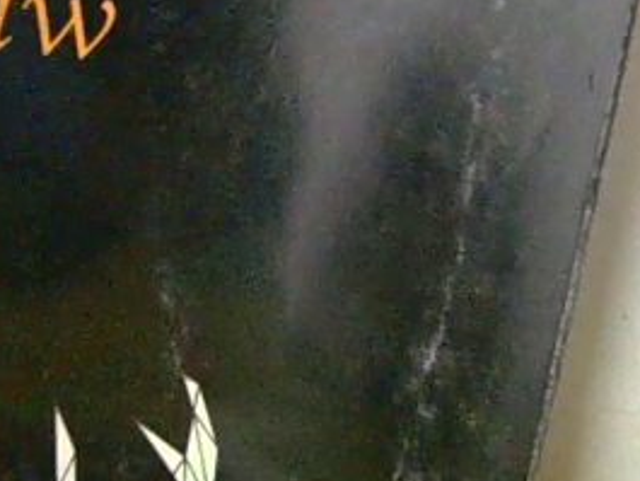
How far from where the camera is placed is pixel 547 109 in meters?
0.078

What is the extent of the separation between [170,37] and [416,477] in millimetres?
46

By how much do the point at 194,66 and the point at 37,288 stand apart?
2.5cm

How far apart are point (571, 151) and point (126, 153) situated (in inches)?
1.55

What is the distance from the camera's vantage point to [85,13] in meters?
0.085

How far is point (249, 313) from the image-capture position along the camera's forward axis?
89mm

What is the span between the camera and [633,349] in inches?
3.39

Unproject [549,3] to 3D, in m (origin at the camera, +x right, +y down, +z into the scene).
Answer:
(0.019, -0.019, 0.077)

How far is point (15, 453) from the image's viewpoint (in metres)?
0.093

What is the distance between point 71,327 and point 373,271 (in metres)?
0.029

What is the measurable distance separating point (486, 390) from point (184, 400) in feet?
0.094

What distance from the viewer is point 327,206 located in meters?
0.086

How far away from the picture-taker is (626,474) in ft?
0.286

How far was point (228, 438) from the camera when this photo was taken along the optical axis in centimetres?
9.1

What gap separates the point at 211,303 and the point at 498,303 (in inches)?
1.05

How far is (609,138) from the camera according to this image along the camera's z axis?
0.086 meters

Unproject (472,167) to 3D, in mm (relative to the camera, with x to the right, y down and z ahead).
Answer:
(13, -6, 81)

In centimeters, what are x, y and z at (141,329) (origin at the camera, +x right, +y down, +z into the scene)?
(-1.7, 0.8, 9.0)
